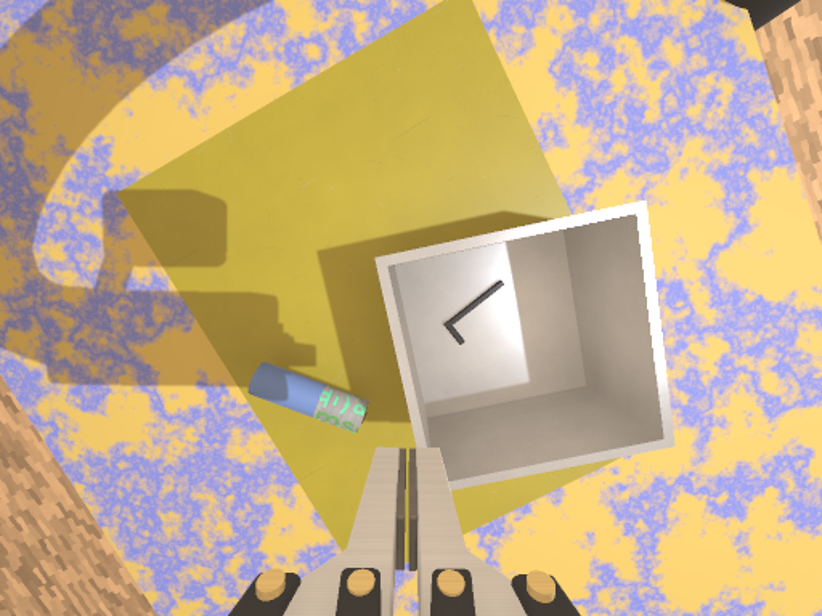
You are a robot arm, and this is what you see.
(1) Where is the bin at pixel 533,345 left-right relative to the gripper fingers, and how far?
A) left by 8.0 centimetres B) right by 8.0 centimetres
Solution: B) right by 8.0 centimetres
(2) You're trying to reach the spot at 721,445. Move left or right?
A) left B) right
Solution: B) right
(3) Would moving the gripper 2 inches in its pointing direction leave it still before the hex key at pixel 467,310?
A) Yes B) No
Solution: A) Yes
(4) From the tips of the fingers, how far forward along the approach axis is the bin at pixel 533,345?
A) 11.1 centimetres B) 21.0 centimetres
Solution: A) 11.1 centimetres
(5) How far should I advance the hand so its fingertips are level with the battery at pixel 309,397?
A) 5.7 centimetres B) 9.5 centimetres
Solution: B) 9.5 centimetres
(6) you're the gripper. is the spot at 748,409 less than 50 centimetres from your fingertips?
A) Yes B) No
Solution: A) Yes
